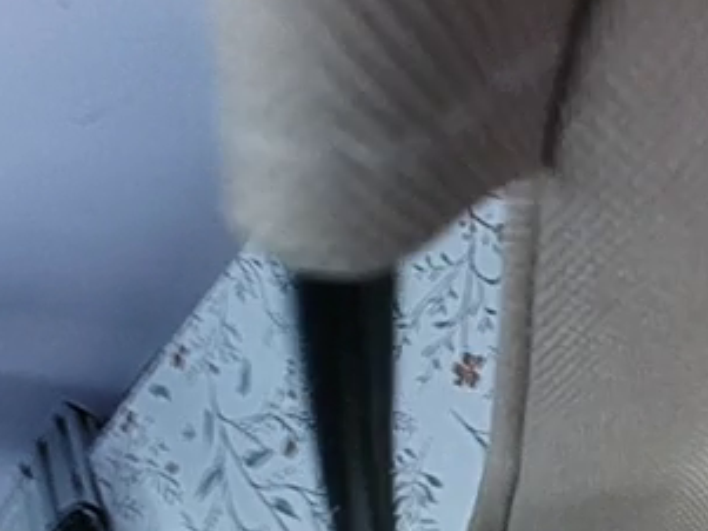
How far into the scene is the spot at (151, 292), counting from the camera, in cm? 63.4 centimeters.
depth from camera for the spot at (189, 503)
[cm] 46.5 centimeters.
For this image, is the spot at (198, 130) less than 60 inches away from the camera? Yes.
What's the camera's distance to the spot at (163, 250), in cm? 62.2 centimeters.
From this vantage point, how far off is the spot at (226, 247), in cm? 64.4 centimeters.
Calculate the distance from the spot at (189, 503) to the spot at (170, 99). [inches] 11.3 inches.
